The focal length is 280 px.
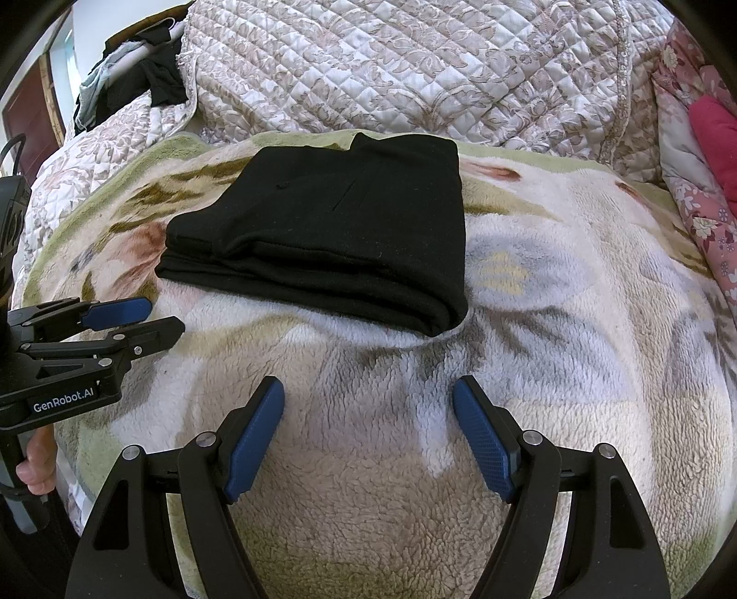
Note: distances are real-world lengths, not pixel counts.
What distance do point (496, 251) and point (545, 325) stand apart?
0.060 metres

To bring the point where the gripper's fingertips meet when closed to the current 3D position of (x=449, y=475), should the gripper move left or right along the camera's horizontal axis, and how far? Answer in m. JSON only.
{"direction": "right", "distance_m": 0.028}

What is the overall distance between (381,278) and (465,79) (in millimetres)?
353

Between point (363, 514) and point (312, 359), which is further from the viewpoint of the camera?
point (312, 359)

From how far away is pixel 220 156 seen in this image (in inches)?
12.33

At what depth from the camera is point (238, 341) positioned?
5.25 inches

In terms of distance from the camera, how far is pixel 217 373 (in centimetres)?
12.1

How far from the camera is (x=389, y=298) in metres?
0.121

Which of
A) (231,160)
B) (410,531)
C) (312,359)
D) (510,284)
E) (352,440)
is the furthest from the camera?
(231,160)

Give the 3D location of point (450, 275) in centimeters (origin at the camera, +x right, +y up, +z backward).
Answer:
(3.6, 1.4, -11.9)

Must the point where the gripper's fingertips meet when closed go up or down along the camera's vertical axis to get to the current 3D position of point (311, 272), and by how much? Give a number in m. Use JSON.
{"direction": "up", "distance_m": 0.054}

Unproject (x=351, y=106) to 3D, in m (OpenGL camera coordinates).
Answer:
(-0.023, 0.304, -0.348)

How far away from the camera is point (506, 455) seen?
0.207ft

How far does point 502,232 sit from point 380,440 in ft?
0.497

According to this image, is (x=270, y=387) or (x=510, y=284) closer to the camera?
(x=270, y=387)

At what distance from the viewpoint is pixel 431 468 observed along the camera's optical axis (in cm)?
8.8

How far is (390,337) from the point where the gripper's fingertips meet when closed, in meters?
0.025

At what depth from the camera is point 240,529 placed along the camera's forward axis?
0.248 ft

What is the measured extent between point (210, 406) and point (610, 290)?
237 mm

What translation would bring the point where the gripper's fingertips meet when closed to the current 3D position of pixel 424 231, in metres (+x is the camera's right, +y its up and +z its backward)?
(0.028, 0.076, -0.009)

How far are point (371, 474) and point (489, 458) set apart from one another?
0.140ft

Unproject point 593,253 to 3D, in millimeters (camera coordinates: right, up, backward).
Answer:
(165, 40, -155)

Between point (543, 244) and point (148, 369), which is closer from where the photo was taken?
point (148, 369)

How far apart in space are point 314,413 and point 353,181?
6.18 inches

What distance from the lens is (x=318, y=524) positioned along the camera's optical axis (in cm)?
7.8

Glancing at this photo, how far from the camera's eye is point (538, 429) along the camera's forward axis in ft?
0.295

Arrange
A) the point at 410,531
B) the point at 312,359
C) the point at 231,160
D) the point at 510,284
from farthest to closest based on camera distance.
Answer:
the point at 231,160 > the point at 510,284 > the point at 312,359 > the point at 410,531
